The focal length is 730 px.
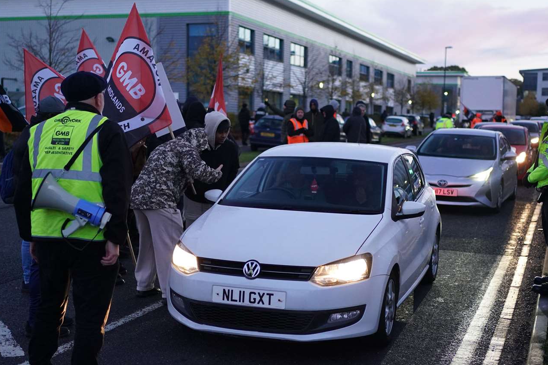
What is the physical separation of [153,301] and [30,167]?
2.97 m

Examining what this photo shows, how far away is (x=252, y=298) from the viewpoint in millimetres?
4933

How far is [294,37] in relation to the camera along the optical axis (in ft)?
190

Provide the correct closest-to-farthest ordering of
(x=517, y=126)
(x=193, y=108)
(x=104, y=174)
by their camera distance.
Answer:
1. (x=104, y=174)
2. (x=193, y=108)
3. (x=517, y=126)

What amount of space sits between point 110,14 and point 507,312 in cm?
4650

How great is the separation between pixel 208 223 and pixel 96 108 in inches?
73.8

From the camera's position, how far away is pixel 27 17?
168 feet

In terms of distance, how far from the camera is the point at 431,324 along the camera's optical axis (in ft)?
20.2

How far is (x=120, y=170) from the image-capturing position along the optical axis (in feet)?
12.9

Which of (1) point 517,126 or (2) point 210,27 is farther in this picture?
(2) point 210,27

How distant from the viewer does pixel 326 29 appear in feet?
212

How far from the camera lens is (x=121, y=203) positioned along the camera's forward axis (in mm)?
3934

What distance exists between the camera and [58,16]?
49.2 m

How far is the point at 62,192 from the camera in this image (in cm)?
386

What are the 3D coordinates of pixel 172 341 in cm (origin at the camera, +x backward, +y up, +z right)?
(-550, -121, -77)

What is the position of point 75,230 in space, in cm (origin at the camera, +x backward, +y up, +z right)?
(-388, -25, -106)

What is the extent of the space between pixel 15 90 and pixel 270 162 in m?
42.4

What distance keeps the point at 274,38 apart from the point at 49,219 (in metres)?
52.0

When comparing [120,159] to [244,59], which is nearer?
[120,159]

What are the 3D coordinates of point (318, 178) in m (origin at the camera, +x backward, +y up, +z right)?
(-6.39, 0.03, 0.39)

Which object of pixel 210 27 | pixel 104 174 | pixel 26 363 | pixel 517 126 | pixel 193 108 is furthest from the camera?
pixel 210 27

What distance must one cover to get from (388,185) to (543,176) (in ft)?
5.29
